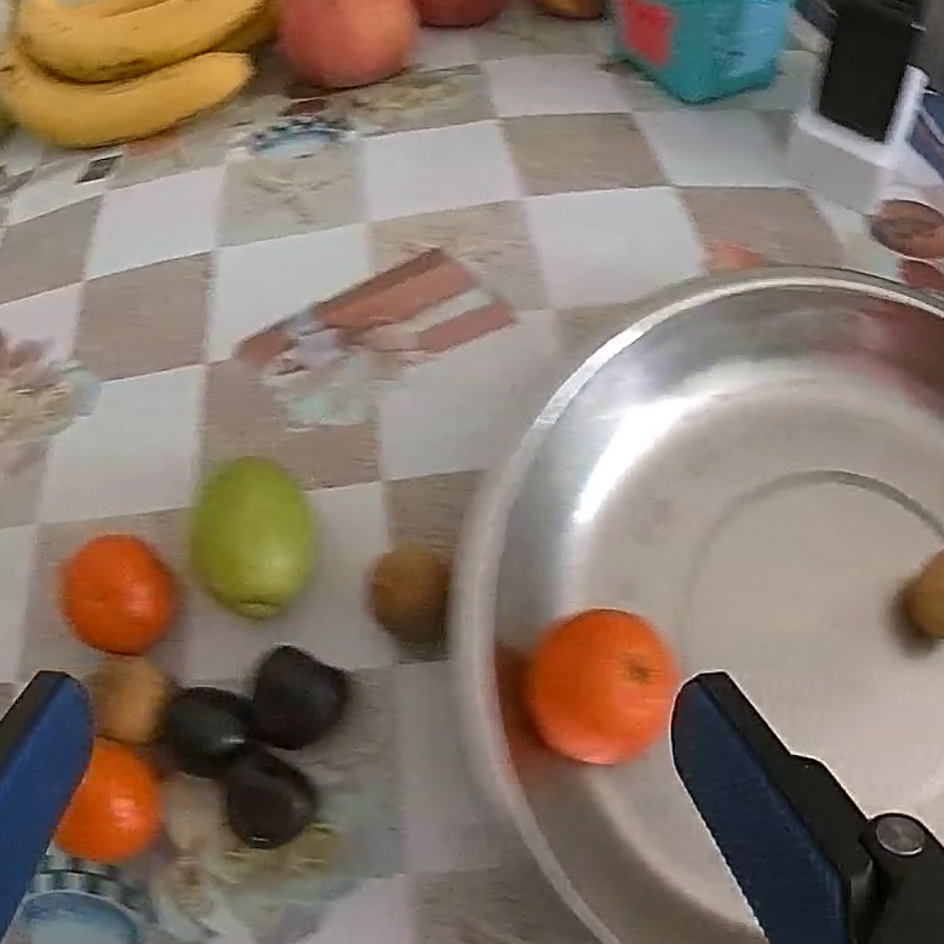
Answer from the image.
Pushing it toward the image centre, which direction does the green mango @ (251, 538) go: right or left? Right.
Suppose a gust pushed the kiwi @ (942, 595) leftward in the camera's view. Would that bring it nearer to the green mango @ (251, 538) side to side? Yes.
